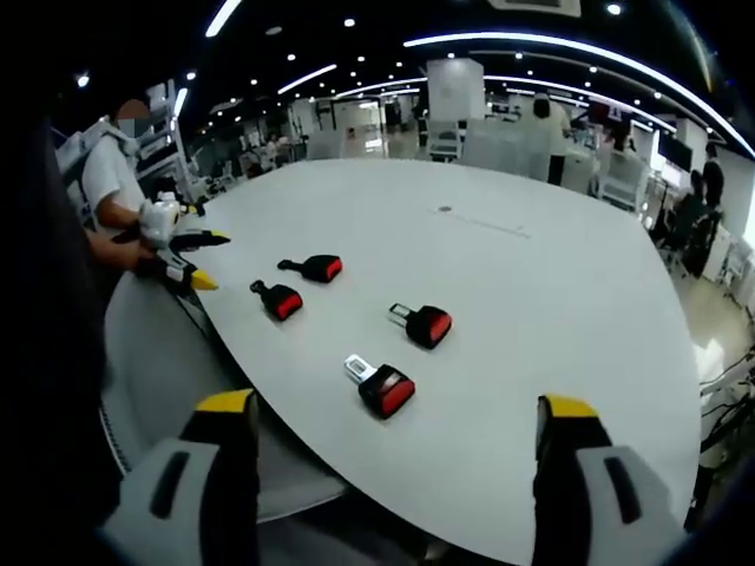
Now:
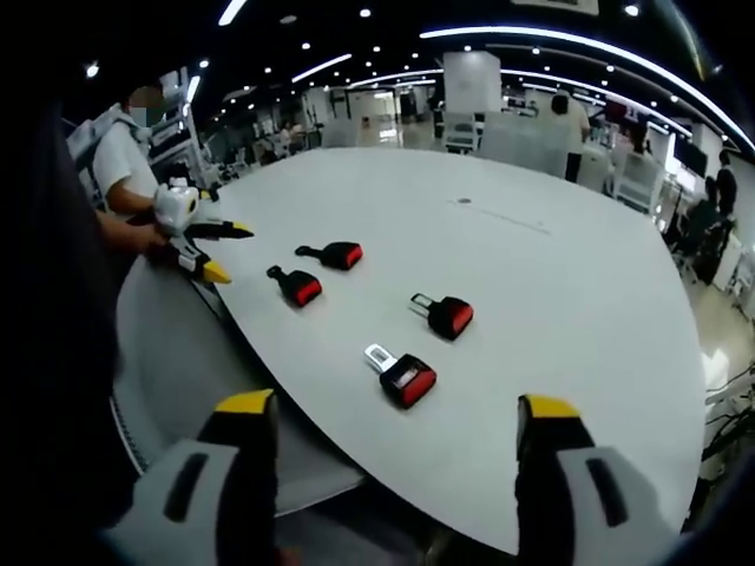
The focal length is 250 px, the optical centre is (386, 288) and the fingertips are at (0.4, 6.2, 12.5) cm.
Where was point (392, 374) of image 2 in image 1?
[370, 384]
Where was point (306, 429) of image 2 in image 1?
[287, 440]
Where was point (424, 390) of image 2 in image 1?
[402, 401]
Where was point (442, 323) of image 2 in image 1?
[420, 332]
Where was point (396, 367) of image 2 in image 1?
[375, 377]
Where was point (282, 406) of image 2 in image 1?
[263, 414]
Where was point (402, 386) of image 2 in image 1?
[381, 396]
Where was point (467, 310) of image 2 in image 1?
[445, 319]
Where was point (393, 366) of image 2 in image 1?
[372, 376]
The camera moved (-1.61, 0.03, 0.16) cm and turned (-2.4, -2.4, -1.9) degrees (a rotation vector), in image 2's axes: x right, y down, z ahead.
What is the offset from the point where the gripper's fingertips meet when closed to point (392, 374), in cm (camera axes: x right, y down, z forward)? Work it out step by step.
Match in image 1: (370, 384)
Lens distortion: too large to triangulate
Depth by eye ≈ 25.7 cm
Right of the camera ≈ 0.6 cm
Down from the camera ≈ 9.1 cm
Offset = (right, down, depth) - fingertips = (0.6, 9.1, 25.7) - (0.4, 6.2, 12.5) = (0.2, 2.9, 13.2) cm
Is that point where the fingertips would close? no
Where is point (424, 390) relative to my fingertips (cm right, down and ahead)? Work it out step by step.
Match in image 1: (402, 401)
Lens distortion: too large to triangulate
Depth by eye ≈ 25.2 cm
Right of the camera ≈ 4.1 cm
Down from the camera ≈ 11.0 cm
Offset = (right, down, depth) - fingertips = (4.1, 11.0, 25.2) - (0.4, 6.2, 12.5) = (3.7, 4.8, 12.7) cm
Is that point where the fingertips would close? no
